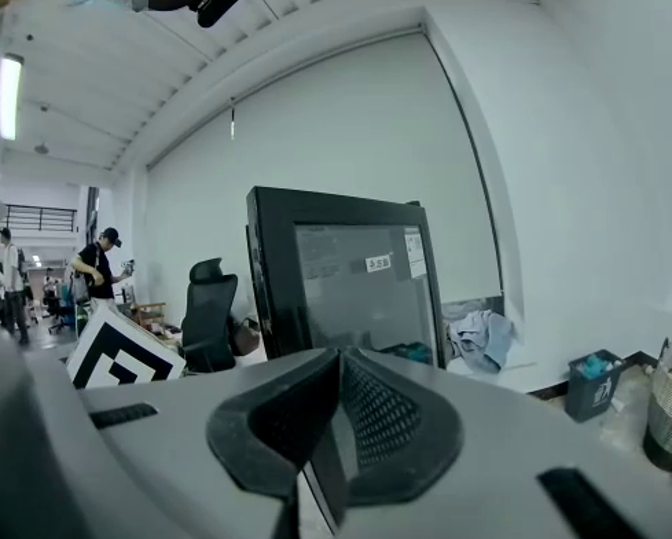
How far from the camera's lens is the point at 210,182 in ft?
5.369

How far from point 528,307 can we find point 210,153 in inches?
103.28

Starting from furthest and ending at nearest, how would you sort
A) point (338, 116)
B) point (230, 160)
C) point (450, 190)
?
point (230, 160), point (338, 116), point (450, 190)

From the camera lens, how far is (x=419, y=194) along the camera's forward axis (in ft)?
3.611

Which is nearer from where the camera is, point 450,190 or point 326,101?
point 450,190

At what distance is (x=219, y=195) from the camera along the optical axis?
5.281ft

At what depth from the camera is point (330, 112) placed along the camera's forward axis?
1.220m

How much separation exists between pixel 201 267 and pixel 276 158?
0.974 meters

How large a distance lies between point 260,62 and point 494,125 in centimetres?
177.1

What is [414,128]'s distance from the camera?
1058mm

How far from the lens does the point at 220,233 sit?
1.628 m

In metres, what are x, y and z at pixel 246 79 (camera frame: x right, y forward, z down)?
(-0.806, 1.293, -1.617)

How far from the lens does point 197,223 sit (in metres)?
1.731

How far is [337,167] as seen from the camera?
1247mm

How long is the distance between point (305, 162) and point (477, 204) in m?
1.135

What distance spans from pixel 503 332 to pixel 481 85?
4.369ft

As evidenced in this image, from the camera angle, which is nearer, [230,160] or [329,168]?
[329,168]

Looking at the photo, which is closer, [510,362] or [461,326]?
[510,362]

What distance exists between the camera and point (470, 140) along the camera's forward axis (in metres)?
0.952

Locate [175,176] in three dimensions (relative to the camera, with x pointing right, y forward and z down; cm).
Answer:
(-180.2, 184.8, -97.9)

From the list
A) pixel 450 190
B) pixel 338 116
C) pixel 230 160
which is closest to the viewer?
pixel 450 190

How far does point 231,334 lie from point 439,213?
1.641 metres

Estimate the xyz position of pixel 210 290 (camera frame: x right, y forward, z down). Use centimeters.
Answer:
(-88.5, 136.5, 16.4)
